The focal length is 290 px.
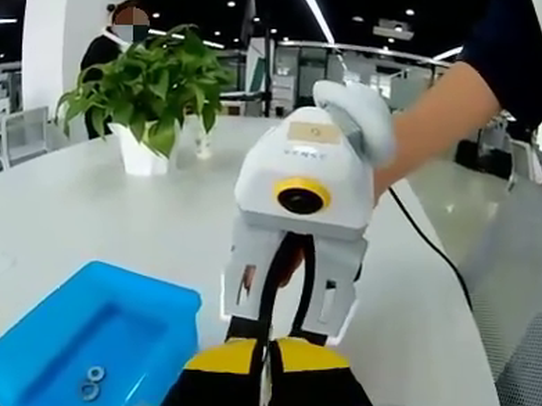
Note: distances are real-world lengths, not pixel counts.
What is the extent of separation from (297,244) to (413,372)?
160 millimetres

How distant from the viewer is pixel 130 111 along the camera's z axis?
1.608 feet

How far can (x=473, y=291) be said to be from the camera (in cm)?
29.5

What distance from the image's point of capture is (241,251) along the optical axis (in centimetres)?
18.1

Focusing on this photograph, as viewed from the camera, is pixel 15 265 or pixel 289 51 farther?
pixel 289 51

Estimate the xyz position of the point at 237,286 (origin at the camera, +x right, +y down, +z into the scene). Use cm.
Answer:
(-2.0, 5.0, 17.1)

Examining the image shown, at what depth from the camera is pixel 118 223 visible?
1.354 ft

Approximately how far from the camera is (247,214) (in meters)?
0.172

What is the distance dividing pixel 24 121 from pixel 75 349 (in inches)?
96.37

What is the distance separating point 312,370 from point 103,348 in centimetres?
21.3

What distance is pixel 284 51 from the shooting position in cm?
509.4

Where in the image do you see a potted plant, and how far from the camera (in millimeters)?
(149, 97), 506 millimeters

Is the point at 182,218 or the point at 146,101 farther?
the point at 146,101

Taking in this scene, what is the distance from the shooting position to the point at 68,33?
207.5cm

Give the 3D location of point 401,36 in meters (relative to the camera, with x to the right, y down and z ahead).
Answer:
(2.504, -3.179, 4.540)

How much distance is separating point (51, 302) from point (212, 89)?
0.498 meters

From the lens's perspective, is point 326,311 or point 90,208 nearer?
point 326,311

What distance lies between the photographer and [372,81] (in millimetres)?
5108
